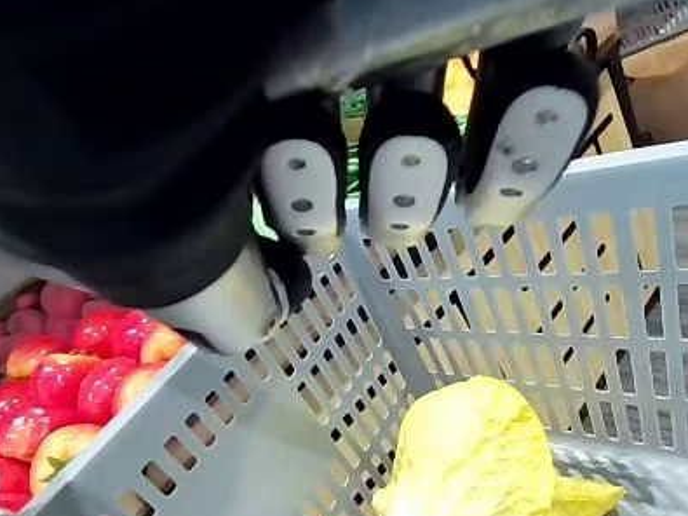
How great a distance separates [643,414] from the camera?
0.291 meters

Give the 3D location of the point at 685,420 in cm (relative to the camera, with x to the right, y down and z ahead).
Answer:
(17.9, 8.6, 28.0)

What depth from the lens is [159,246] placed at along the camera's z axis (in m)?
0.068

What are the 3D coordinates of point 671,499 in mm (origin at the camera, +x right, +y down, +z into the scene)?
(172, 127, 278)

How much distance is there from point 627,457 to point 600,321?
0.092 metres

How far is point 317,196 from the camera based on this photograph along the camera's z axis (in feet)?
0.303

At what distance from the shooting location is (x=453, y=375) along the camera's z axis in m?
0.356

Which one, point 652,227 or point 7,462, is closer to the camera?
point 652,227

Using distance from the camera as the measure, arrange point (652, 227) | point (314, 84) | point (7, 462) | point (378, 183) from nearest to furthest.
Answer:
1. point (314, 84)
2. point (378, 183)
3. point (652, 227)
4. point (7, 462)

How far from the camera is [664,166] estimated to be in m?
0.220

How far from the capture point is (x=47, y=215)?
0.059 m

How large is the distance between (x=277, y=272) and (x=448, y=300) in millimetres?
228

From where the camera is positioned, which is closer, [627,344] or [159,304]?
[159,304]

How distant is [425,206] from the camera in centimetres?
10.2

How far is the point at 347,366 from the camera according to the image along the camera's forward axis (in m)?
0.326

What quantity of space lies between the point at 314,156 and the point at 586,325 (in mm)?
254

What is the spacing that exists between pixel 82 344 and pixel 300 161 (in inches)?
26.29

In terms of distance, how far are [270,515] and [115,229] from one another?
251mm

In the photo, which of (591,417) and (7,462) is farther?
(7,462)

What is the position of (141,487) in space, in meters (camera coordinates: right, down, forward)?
(-0.087, 0.099, 0.218)

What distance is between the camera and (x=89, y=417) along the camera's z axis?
1.733 feet

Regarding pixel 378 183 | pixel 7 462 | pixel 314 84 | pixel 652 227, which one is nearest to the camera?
pixel 314 84

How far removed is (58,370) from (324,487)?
41.4cm
